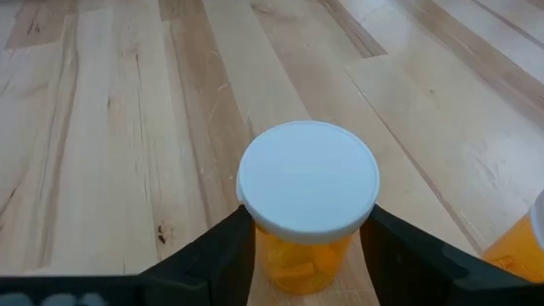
(1) Compare the depth of the point at [452, 196] and the point at [280, 269]. Which is farther?
Solution: point at [452, 196]
(2) Based on this photo, what's the distance between the point at [58, 73] and the point at [40, 243]? [centimetres] Digits only.
Solution: 14.9
(3) If I'm looking through this camera, how far away is the point at [58, 73]? [centimetres] Digits only.
Solution: 24.9
(4) Depth ordering question: the point at [296, 205] in front of the point at [40, 243] relative to the camera? Return a boolean.
Solution: True
(5) What's the camera's distance to the point at [156, 34]? [centimetres] Digits only.
Solution: 28.1
